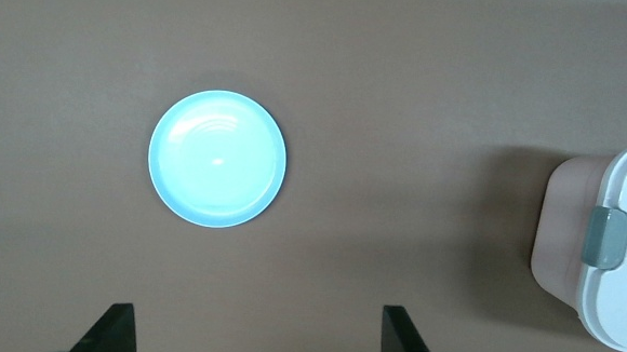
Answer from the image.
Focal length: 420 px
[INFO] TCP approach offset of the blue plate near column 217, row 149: 420 millimetres
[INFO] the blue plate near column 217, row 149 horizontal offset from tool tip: left 82 millimetres
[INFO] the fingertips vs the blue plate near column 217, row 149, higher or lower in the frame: lower
